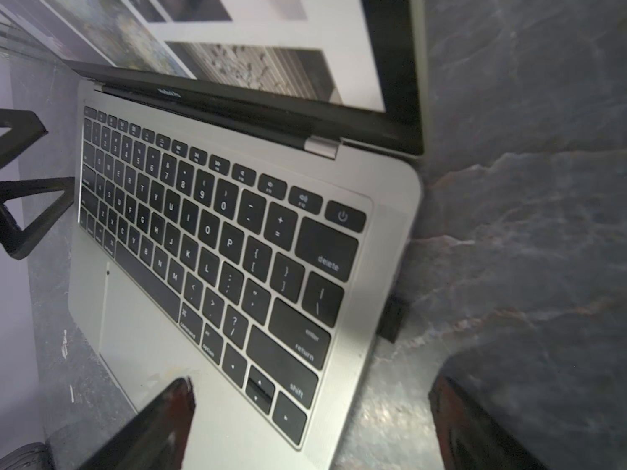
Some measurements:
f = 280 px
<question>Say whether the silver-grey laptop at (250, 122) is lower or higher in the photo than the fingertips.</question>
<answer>higher</answer>
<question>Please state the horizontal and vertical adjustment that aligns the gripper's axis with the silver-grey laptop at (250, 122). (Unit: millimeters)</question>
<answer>left: 30 millimeters and up: 73 millimeters</answer>
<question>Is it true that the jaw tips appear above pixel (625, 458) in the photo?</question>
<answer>yes</answer>
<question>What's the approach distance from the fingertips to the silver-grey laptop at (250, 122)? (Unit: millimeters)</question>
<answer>80 millimeters</answer>
